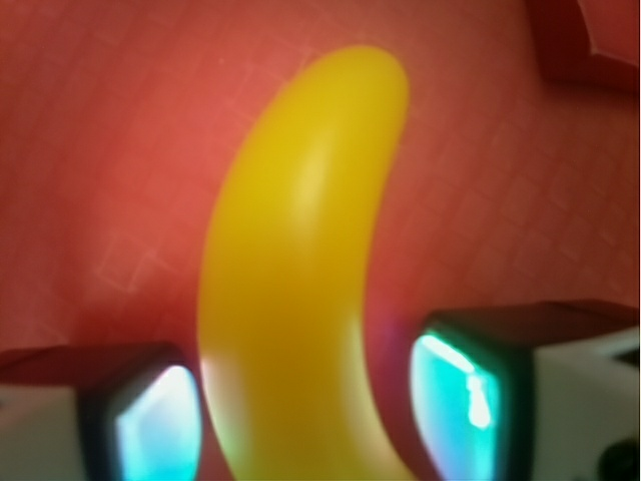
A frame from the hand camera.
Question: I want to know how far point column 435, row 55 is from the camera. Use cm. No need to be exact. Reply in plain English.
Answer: Point column 435, row 55 is at a depth of 7 centimetres.

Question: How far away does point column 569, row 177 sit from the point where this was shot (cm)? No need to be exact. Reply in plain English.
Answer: In this image, the depth of point column 569, row 177 is roughly 8 centimetres.

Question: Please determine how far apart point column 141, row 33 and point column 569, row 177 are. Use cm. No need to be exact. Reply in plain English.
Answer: Taking depth into account, point column 141, row 33 and point column 569, row 177 are 11 centimetres apart.

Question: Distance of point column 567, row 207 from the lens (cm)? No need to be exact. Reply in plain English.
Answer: From the viewpoint of this photo, point column 567, row 207 is 8 centimetres away.

